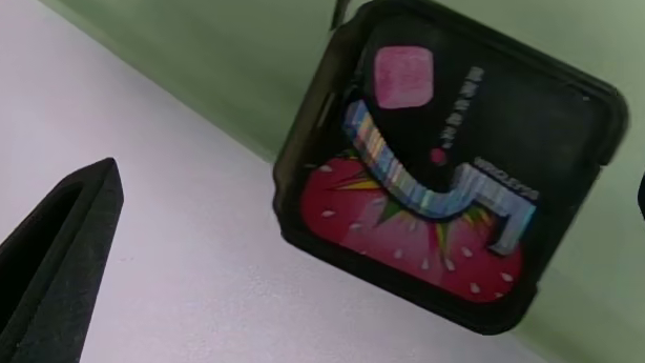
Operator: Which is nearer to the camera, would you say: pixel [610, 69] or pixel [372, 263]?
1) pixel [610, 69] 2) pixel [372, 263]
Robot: 2
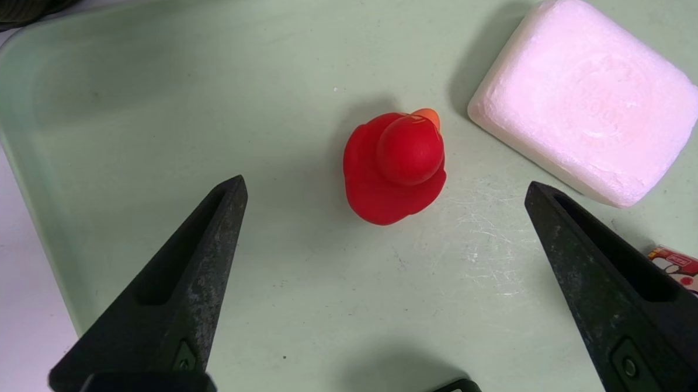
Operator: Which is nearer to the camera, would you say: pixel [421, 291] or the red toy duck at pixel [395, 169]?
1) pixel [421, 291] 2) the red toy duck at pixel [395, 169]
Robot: 2
